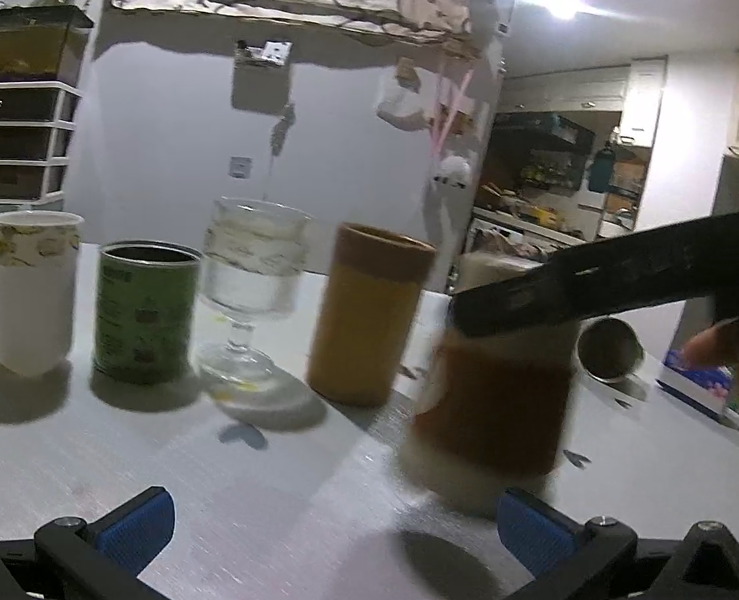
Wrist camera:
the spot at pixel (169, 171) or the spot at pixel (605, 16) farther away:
the spot at pixel (605, 16)
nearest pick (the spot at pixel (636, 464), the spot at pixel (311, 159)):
the spot at pixel (636, 464)
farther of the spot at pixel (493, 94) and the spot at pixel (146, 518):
the spot at pixel (493, 94)
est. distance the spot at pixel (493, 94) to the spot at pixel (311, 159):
0.6 m
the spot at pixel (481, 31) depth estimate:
1.3 m
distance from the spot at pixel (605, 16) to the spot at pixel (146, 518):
2.5 m
